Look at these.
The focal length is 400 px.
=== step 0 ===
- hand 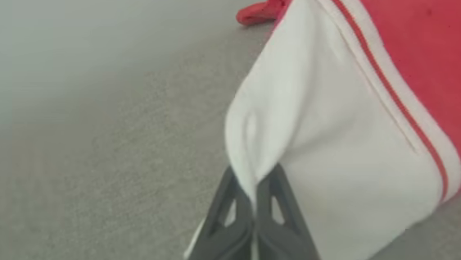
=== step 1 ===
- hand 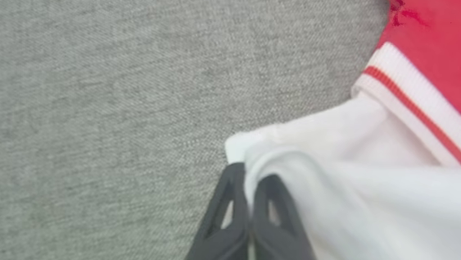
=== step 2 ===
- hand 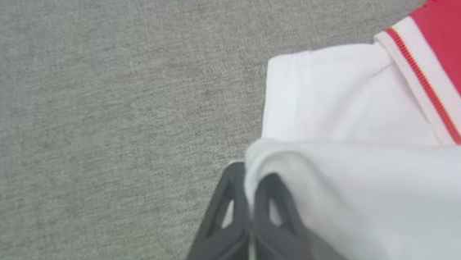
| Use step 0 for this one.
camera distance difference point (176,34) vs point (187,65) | 13.3 centimeters |
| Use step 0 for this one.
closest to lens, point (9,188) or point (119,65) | Point (9,188) |
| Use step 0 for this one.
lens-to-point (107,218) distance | 22.5 centimeters |
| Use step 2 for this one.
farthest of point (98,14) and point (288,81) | Point (98,14) |
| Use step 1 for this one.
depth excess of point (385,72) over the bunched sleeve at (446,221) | 2.4 centimeters |
